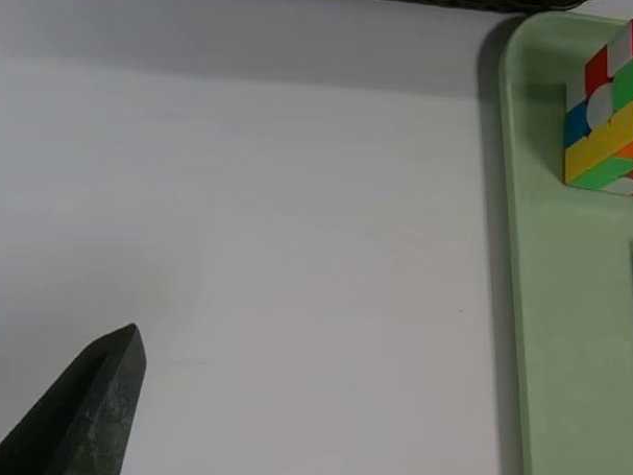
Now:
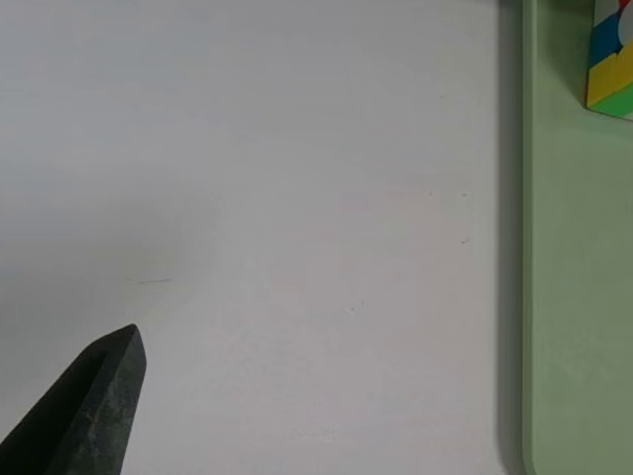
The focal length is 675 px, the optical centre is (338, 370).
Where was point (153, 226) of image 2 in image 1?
[183, 309]
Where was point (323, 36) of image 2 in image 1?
[326, 137]
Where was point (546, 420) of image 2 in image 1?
[546, 467]
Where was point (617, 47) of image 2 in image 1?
[587, 131]
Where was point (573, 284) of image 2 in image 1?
[562, 341]
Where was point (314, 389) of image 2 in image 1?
[330, 448]
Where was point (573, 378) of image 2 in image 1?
[568, 427]
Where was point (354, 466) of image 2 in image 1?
out of view
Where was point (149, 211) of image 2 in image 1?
[179, 297]
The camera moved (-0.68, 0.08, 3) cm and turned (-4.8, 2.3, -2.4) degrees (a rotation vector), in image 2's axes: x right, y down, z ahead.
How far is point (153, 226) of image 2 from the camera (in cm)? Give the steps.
Same point in image 1: (183, 309)
Lens distortion: small
Corrected for the turn = (183, 309) rotated by (4.8, -2.3, 2.4) degrees = (156, 243)
Disparity in y = 243 - 226 = 17 px
Pixels from centre = 243 - 370 = -127 px
Depth = (focal length × move down - pixels from centre × move ahead) / disparity = (675 × 0.08 - (-127) × 3) / 17 = (54 - (-381)) / 17 = 435 / 17 = 25.6 cm
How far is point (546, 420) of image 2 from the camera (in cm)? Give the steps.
Same point in image 1: (546, 467)
Lens distortion: small
Corrected for the turn = (546, 467) rotated by (4.8, -2.3, 2.4) degrees = (512, 417)
Disparity in x = 512 - 546 = -34 px
Pixels from centre = 512 - 338 = 174 px
Depth = (focal length × move right - pixels from centre × move ahead) / disparity = (675 × (-0.68) - 174 × 3) / (-34) = (-459 - 522) / (-34) = -981 / (-34) = 28.9 cm
